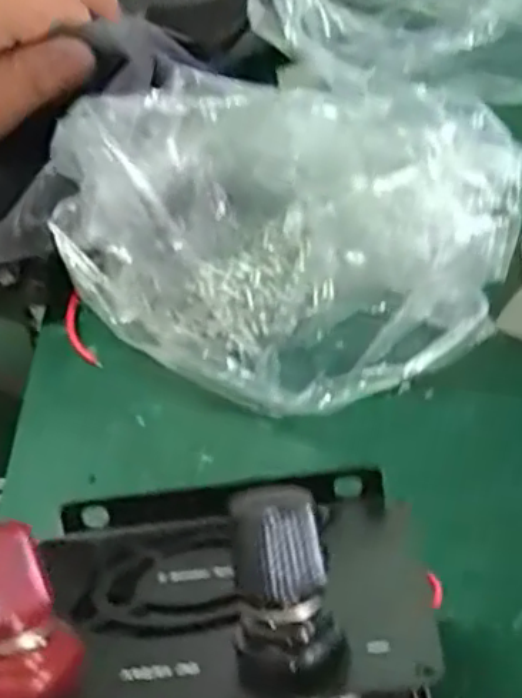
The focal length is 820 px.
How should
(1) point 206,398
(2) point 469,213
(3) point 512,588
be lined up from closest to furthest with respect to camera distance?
(3) point 512,588 < (2) point 469,213 < (1) point 206,398

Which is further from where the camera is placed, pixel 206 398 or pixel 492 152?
pixel 206 398

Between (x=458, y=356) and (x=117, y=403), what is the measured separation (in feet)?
0.426

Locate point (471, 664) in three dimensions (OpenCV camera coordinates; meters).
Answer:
(0.061, 0.091, 0.228)

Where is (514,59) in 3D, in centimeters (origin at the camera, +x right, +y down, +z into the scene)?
(12.2, -13.8, 39.8)

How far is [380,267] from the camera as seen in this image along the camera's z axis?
0.313 meters

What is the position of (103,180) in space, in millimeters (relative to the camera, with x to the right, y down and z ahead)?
(-57, -61, 314)

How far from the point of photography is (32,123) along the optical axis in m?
0.357

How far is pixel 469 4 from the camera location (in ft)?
1.366

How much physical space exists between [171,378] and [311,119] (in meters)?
0.122

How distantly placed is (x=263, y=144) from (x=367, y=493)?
186 millimetres

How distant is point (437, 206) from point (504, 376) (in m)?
0.068

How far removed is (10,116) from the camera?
357 mm

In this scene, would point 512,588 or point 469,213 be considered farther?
point 469,213

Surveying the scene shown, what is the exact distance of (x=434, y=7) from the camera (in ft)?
1.462

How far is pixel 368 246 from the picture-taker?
1.026ft

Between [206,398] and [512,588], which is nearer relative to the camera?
[512,588]

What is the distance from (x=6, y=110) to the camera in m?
0.355

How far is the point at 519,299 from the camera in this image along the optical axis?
1.034 feet

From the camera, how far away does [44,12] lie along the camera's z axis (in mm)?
341

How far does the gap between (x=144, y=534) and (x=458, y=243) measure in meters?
0.142

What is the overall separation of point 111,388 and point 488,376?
0.469 feet

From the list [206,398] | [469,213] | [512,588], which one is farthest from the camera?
[206,398]
